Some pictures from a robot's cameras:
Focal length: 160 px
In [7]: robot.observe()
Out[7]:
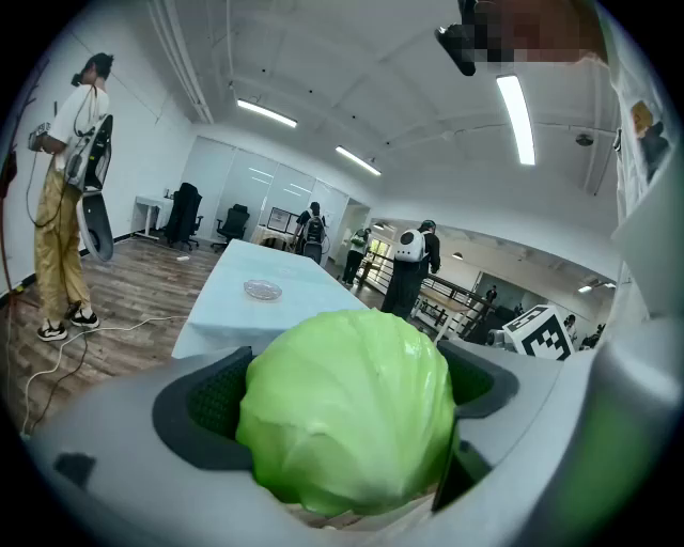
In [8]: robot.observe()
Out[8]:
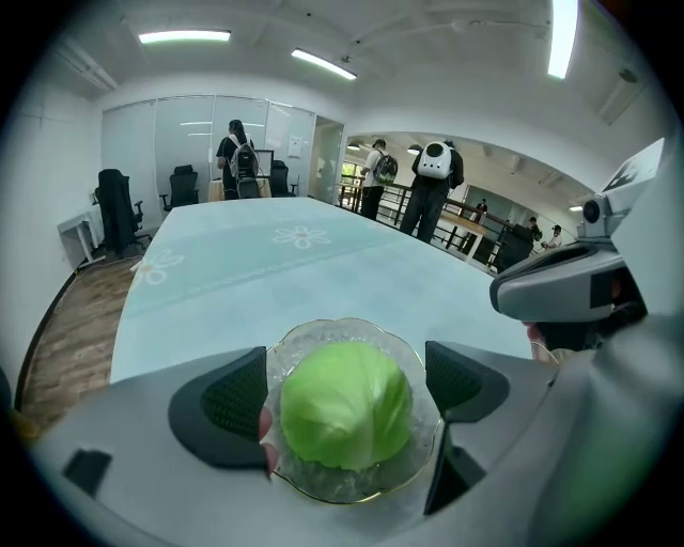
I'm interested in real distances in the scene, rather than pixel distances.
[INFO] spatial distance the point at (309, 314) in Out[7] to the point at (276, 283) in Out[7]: 0.3 m.
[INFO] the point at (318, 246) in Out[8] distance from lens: 0.4 m.
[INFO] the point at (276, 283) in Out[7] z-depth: 0.8 m.
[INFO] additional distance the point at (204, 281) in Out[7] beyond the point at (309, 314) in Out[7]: 1.1 m.
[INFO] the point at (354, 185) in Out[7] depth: 4.7 m.
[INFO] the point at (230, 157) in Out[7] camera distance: 2.8 m.
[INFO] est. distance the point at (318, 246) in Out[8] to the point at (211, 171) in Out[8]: 3.5 m.
